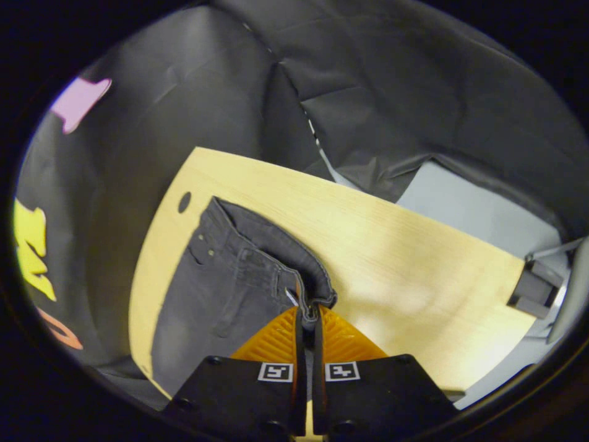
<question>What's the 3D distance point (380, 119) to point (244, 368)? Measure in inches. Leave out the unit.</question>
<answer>35.1</answer>
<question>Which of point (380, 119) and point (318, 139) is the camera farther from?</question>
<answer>point (318, 139)</answer>
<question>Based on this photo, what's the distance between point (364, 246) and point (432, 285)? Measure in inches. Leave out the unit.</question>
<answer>3.4</answer>
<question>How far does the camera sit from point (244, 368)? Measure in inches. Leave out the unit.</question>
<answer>2.3</answer>
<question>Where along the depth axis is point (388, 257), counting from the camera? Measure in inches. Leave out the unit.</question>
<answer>7.0</answer>
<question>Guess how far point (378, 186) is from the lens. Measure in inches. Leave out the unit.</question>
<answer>37.9</answer>
